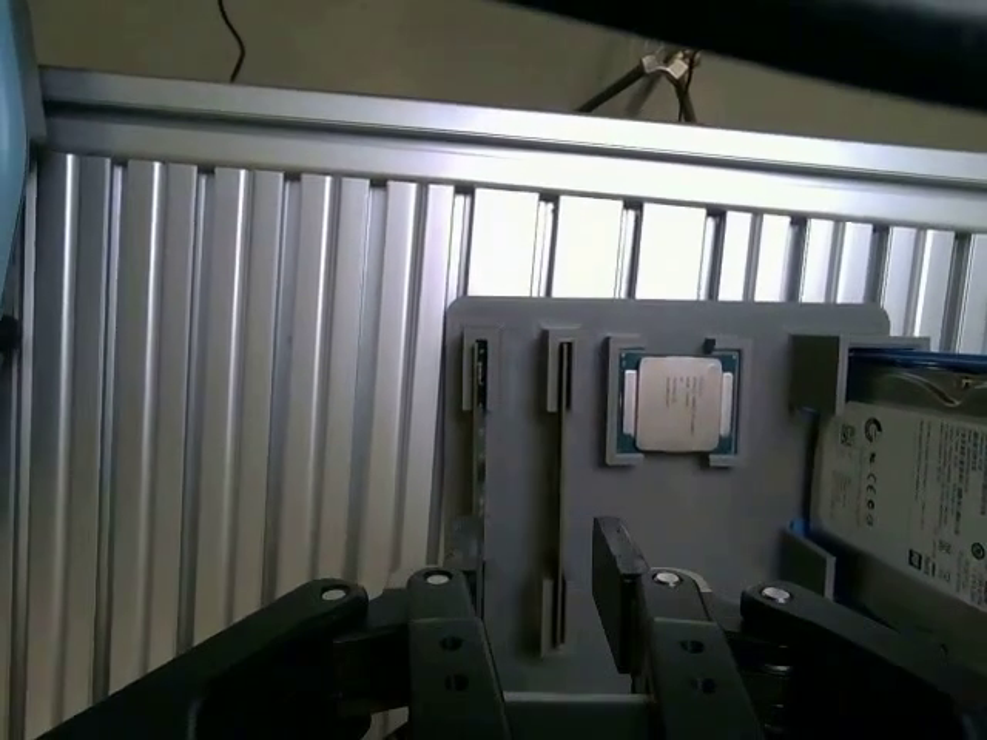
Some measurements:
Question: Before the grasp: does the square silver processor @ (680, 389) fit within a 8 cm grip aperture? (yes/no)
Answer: yes

